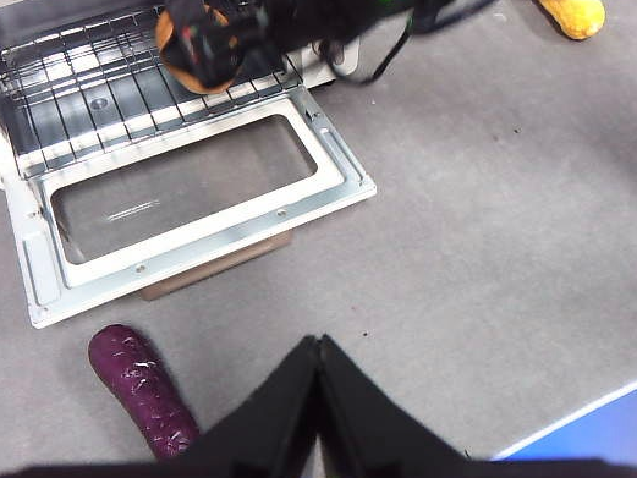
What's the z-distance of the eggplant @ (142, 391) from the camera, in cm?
Around 39.9 centimeters
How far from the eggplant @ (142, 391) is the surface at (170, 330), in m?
Around 0.072 meters
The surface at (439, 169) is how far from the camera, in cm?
Around 54.5 centimeters
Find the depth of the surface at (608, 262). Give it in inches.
Around 19.3 inches
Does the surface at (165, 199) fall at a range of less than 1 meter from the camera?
Yes
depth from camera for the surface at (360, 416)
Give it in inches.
Around 3.6 inches
